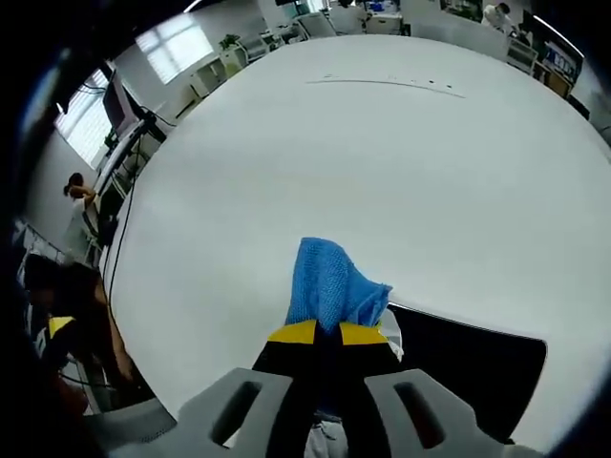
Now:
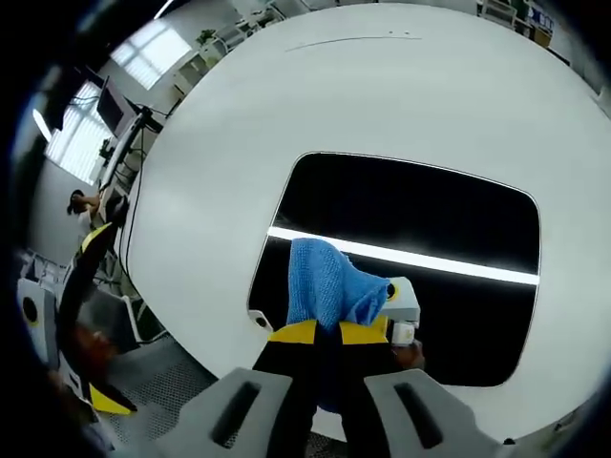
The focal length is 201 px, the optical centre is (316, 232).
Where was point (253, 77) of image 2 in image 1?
[269, 108]
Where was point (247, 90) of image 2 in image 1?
[260, 125]
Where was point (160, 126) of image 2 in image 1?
[163, 136]
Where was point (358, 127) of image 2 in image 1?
[396, 241]
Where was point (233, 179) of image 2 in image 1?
[229, 267]
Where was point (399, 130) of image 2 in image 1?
[444, 256]
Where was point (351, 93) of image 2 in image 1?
[392, 174]
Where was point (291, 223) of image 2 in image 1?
hidden
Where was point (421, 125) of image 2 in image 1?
[469, 250]
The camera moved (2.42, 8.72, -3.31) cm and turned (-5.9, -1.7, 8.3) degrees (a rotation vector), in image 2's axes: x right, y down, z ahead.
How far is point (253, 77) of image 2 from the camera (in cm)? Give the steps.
Match in image 1: (269, 108)
Lens distortion: too large to triangulate
Depth ~ 31.0 cm
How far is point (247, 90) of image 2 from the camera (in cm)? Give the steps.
Match in image 1: (260, 125)
Lens distortion: too large to triangulate
Depth ~ 29.3 cm
